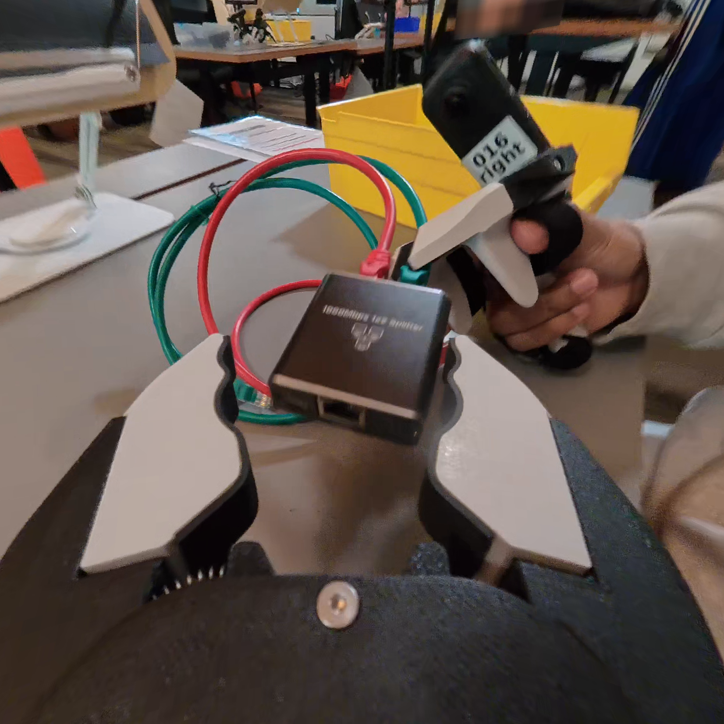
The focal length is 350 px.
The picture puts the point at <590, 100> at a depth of 68.4in.
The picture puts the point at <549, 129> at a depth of 17.4in.
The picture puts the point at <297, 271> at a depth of 13.6in.
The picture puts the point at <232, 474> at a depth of 2.8in.
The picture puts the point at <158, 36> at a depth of 13.4in.
